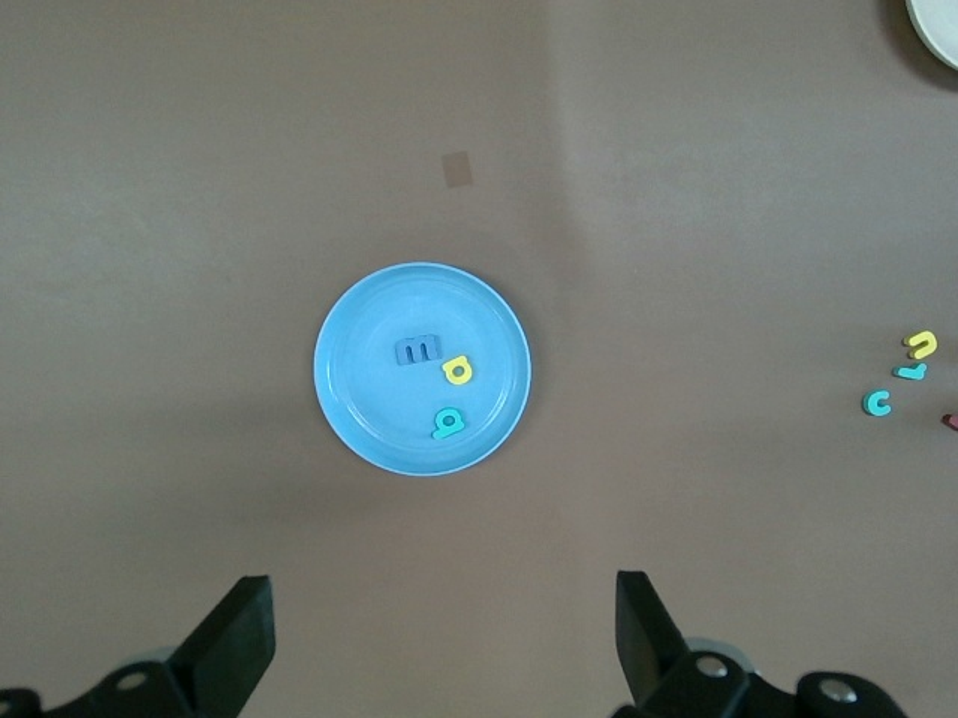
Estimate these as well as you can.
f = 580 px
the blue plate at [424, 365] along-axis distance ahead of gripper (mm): 389
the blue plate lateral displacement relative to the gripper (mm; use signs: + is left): 46
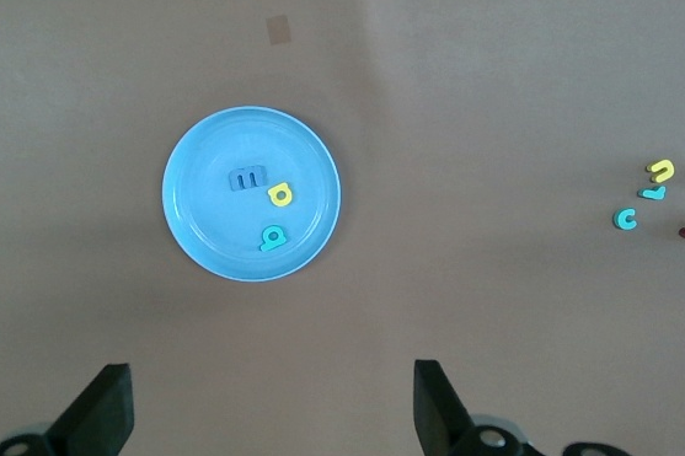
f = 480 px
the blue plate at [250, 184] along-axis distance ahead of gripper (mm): 388
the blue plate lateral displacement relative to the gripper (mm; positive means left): 53
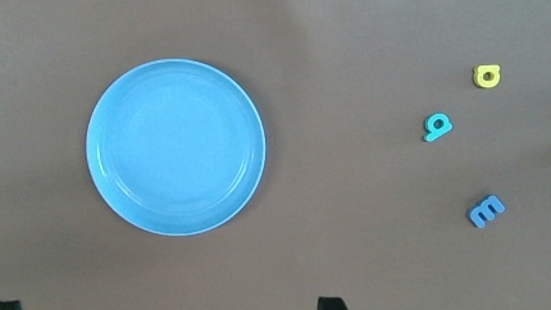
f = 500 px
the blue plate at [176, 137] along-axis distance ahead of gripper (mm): 403
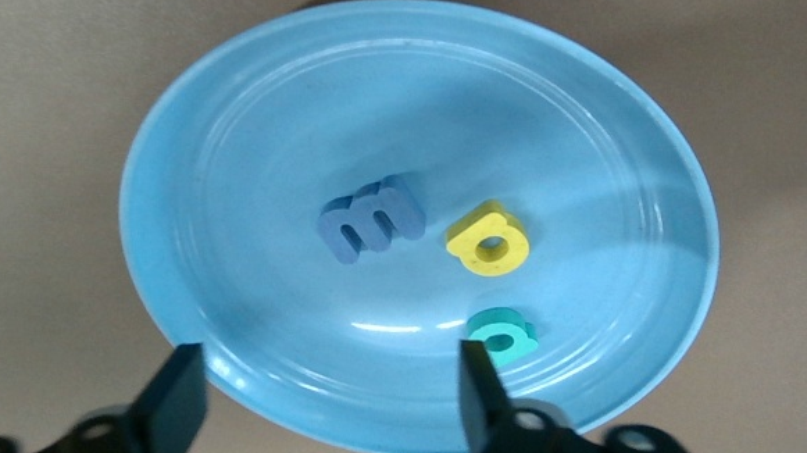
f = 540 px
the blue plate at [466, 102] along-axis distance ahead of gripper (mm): 8
